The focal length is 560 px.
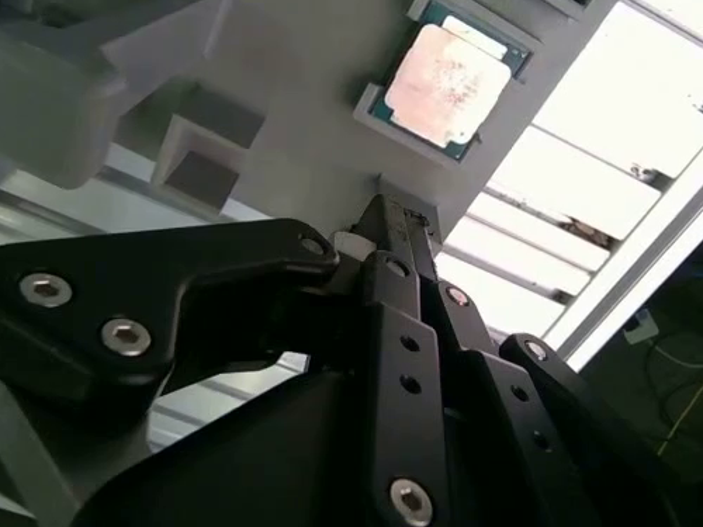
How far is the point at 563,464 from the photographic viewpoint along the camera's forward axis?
0.263 ft

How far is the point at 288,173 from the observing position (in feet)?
0.899

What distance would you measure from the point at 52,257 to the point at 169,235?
0.021m

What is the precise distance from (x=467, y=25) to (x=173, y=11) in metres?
0.115

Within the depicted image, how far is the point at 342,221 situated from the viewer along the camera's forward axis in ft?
0.946

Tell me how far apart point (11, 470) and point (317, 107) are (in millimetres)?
211

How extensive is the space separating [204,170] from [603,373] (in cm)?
139.0

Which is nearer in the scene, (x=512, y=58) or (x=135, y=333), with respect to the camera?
(x=135, y=333)

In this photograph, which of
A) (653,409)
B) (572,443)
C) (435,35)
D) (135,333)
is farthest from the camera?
(653,409)

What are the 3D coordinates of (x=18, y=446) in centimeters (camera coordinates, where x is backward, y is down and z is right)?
(-6.9, 2.3, -4.2)

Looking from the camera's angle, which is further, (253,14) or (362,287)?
(253,14)

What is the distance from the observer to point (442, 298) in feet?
0.401

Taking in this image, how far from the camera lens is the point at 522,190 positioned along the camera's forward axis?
28.0 centimetres

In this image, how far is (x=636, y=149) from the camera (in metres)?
0.266

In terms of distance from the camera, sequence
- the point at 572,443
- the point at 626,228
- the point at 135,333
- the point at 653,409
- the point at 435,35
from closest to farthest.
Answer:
the point at 135,333
the point at 572,443
the point at 435,35
the point at 626,228
the point at 653,409

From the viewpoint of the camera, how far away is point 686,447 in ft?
5.060

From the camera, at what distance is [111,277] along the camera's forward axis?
80 mm

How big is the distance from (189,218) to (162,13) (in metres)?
0.143

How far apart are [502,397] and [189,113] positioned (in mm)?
186

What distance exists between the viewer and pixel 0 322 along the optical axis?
6.6 centimetres

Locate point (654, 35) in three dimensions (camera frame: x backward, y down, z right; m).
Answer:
(-0.238, -0.099, 0.132)

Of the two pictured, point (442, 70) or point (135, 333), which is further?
point (442, 70)

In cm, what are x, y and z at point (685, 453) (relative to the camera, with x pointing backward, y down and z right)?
(-155.2, 53.4, 93.9)
